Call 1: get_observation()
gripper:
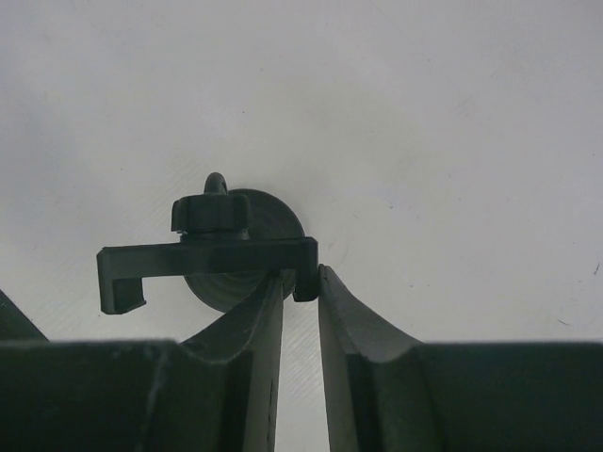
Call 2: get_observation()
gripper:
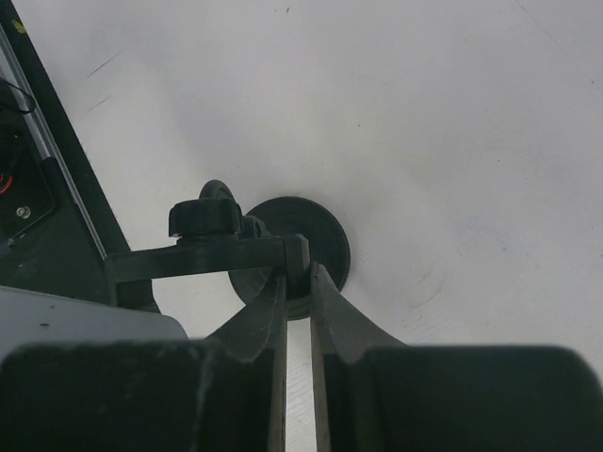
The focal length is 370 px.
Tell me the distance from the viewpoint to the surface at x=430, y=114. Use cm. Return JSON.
{"result_cm": 33.7}
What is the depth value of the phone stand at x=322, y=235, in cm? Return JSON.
{"result_cm": 32.5}
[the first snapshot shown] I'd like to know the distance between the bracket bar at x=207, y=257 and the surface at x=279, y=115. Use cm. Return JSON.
{"result_cm": 25.4}
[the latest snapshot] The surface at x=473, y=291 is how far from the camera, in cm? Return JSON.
{"result_cm": 30.7}
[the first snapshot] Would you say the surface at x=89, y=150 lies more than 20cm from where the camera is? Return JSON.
{"result": true}
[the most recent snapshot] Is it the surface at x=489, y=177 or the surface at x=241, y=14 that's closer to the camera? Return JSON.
{"result": "surface at x=489, y=177"}
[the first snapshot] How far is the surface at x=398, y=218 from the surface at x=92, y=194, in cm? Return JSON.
{"result_cm": 28.2}
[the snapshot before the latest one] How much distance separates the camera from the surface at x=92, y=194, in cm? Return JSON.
{"result_cm": 32.5}
